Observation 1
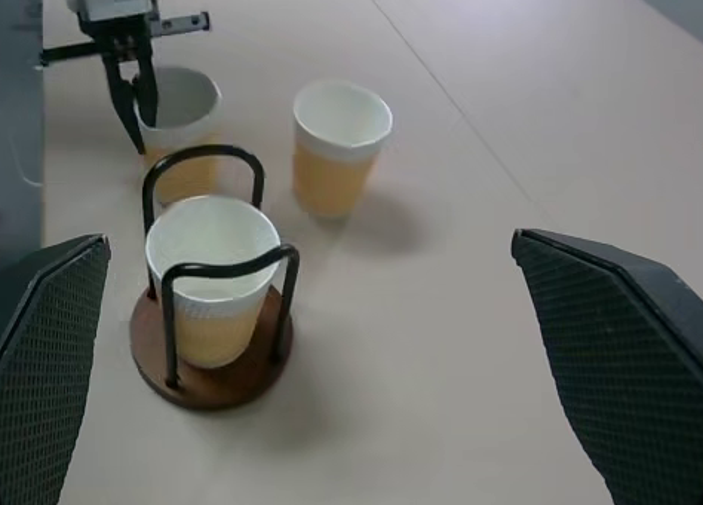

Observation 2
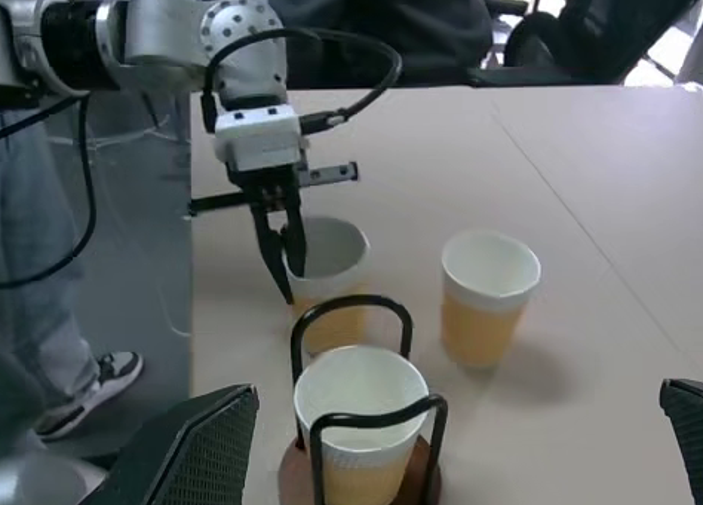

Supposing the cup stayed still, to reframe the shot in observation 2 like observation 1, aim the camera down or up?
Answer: down
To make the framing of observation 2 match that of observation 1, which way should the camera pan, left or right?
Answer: right
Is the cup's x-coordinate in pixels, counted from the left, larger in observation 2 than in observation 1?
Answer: yes
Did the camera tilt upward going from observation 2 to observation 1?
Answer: no
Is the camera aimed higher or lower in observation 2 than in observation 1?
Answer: higher
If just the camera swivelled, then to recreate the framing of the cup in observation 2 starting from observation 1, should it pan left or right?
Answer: left
